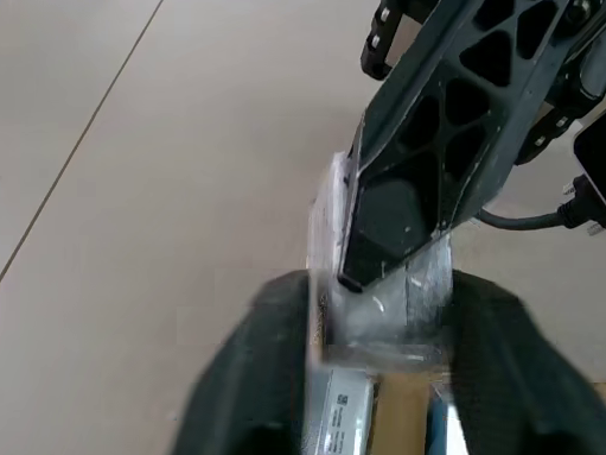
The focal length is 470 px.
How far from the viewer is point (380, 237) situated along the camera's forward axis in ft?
0.274

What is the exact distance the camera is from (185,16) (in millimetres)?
319

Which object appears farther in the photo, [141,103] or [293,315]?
[141,103]

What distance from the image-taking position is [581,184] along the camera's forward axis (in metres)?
0.143

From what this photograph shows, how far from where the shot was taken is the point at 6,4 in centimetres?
29.7

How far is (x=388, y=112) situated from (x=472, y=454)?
0.060 metres

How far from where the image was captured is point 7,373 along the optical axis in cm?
17.4

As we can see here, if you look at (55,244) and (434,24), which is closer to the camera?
(434,24)

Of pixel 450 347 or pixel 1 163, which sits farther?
pixel 1 163

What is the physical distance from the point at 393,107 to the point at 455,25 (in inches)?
0.74

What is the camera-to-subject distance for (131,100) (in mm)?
269

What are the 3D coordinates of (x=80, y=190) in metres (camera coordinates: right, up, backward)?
(-0.107, 0.018, -0.231)

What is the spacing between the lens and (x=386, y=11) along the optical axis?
13.5cm

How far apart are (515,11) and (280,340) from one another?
7.0cm

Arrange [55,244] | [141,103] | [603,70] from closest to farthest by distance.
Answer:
[603,70] < [55,244] < [141,103]

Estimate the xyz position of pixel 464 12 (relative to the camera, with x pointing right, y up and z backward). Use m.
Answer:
(0.029, 0.038, -0.082)

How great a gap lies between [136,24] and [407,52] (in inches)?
10.68

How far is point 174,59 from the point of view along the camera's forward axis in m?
0.292

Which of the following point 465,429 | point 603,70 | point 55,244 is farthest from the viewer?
point 55,244

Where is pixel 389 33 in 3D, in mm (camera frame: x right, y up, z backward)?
(26, 58, -140)

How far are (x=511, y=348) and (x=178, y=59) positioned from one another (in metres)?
0.276

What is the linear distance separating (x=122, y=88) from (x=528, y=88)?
9.63 inches

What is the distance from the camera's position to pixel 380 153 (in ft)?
0.255
